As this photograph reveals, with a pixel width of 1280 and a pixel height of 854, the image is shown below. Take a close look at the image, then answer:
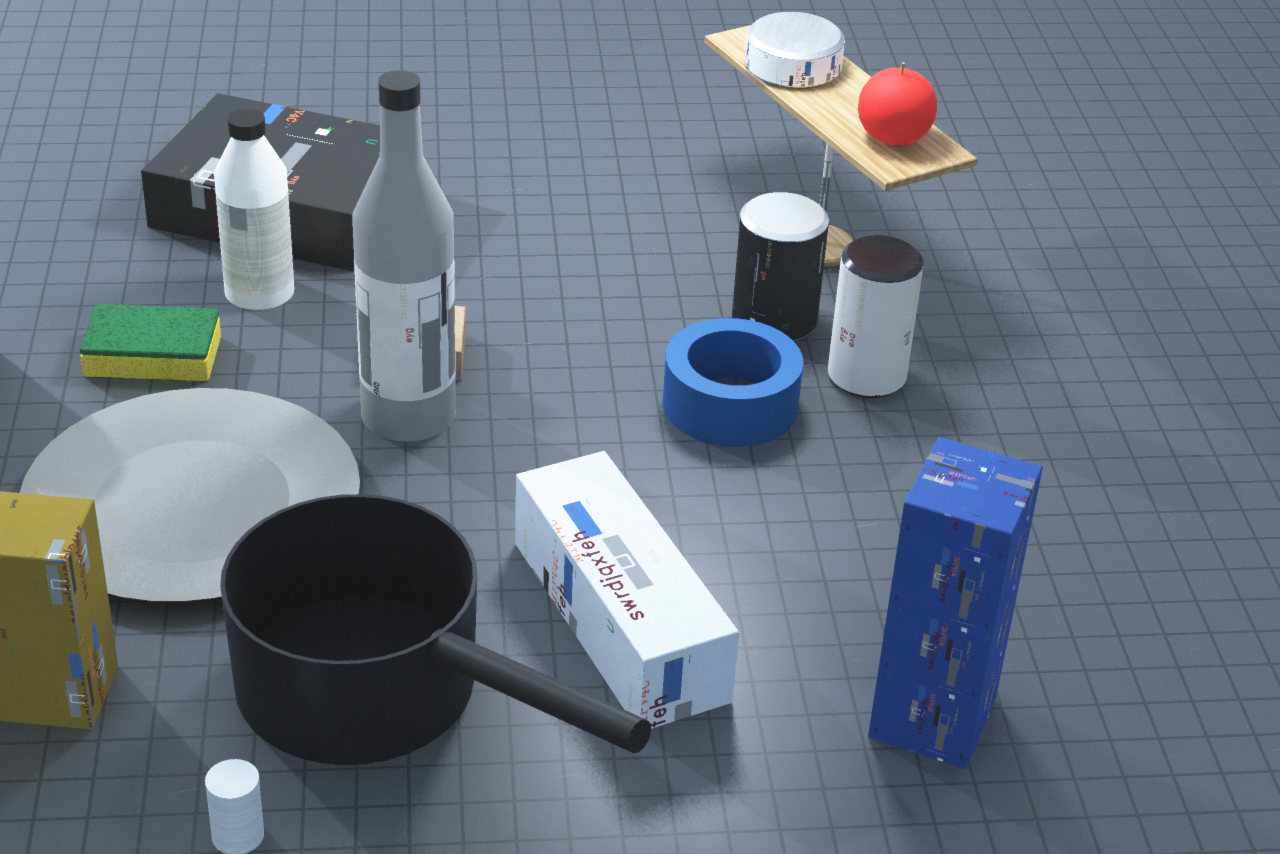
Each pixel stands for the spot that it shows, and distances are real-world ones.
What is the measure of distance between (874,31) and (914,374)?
0.622m

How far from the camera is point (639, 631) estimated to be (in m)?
1.438

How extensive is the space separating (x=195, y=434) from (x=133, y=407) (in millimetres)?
56

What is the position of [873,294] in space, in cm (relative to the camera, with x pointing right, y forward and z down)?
(18.6, 170.6, -10.5)

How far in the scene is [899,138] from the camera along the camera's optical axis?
1.761 m

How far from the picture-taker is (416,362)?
165.4 cm

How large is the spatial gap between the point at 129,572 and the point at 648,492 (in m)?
0.396

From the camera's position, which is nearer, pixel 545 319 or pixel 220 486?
pixel 220 486

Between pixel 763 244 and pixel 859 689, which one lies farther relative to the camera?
pixel 763 244

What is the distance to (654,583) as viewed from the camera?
1476mm

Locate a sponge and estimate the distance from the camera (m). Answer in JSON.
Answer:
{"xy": [150, 342], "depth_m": 1.741}

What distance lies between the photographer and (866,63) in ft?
7.334

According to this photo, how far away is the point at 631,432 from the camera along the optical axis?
5.646 feet

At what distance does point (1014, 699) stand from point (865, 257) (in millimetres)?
400

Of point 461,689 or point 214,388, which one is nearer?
point 461,689

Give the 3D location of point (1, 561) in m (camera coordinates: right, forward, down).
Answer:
(-0.402, 1.350, 0.085)

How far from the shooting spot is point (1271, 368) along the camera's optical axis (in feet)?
6.006

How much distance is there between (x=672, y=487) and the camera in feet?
5.472
